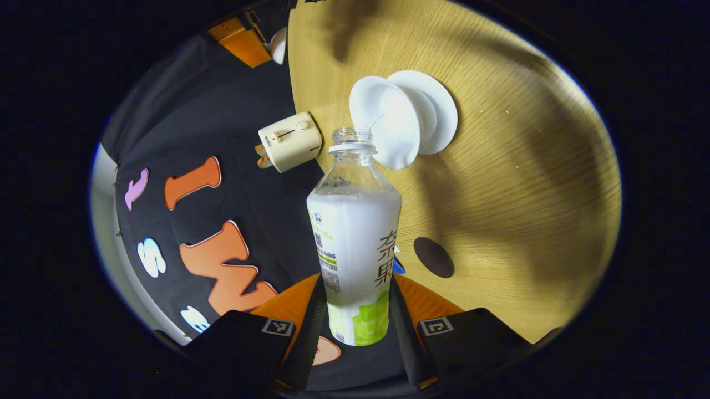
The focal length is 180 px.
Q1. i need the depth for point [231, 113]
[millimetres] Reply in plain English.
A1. Its depth is about 566 mm.

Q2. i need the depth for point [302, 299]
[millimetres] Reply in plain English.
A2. Its depth is about 96 mm.

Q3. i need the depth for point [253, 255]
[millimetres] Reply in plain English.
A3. Its depth is about 485 mm.

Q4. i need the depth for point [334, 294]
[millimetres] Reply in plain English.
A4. Its depth is about 105 mm.

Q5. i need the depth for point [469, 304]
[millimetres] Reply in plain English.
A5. Its depth is about 189 mm.

